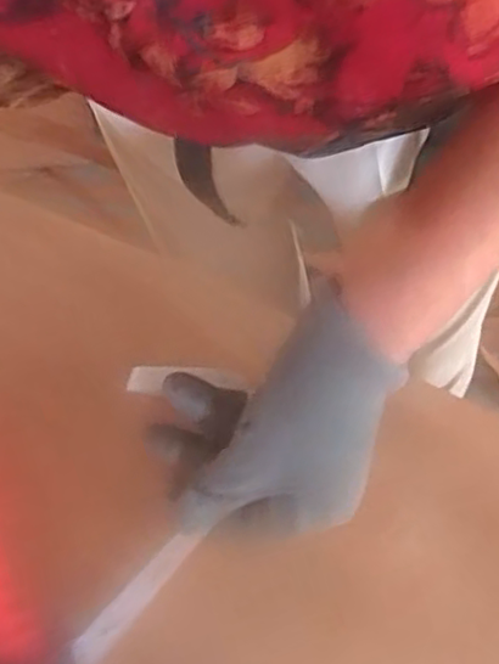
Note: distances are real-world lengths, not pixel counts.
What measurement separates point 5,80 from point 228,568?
1.293m

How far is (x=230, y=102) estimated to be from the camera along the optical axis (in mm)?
289

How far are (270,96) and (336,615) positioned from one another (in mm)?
249

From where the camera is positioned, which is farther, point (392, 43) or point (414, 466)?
point (414, 466)

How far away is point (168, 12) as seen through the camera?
25.4cm

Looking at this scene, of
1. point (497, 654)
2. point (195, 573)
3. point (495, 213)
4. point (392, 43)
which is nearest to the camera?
point (392, 43)

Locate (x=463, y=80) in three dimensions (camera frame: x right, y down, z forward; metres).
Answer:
(0.075, -0.088, 0.273)

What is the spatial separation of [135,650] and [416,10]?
306 mm

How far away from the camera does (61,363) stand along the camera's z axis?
45.5 cm

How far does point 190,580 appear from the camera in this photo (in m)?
0.392

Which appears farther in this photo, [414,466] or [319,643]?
[414,466]

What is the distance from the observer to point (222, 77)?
0.276m

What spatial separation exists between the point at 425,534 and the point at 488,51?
24.1cm

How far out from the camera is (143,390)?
0.440 metres

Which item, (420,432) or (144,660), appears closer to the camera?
(144,660)

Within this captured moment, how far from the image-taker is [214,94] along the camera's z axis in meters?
0.288

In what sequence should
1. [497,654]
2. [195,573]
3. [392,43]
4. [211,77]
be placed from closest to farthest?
[392,43] → [211,77] → [497,654] → [195,573]

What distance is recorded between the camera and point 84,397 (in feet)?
1.453

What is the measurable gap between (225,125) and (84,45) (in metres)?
0.060

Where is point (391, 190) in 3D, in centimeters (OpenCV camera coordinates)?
(10.0, -9.9, 54.6)

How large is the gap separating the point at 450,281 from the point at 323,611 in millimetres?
179

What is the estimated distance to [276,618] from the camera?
383 mm

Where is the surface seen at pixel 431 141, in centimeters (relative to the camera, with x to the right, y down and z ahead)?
(10.6, -11.0, 45.1)
